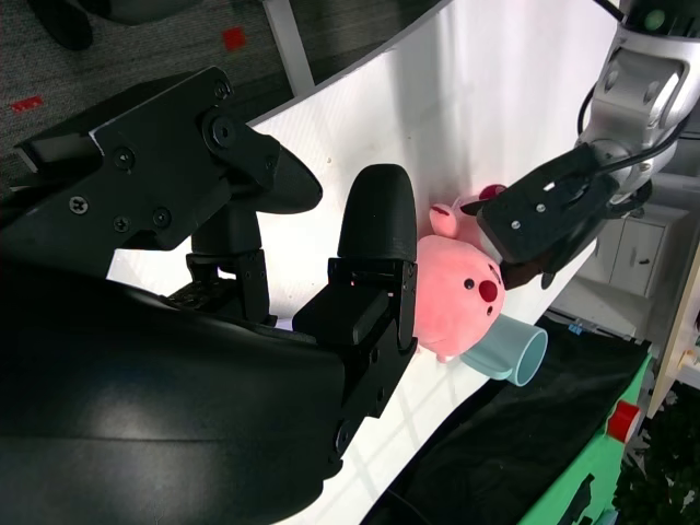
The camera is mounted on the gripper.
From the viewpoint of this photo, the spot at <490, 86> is 490 mm away.
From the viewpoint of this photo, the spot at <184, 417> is 62 mm away.
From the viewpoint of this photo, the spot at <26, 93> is 700 mm away.
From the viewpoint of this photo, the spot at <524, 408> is 909 mm away.
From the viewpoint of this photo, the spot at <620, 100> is 292 mm away.
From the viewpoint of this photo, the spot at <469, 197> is 482 mm away.
